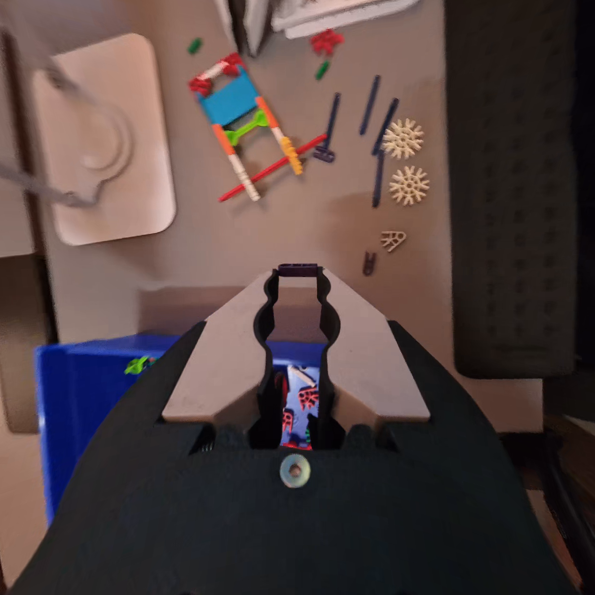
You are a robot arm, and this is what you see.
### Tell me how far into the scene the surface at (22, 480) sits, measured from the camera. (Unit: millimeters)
375

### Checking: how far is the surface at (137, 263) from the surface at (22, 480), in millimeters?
387

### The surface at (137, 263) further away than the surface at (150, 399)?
Yes

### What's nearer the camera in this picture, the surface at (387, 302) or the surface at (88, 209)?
surface at (387, 302)

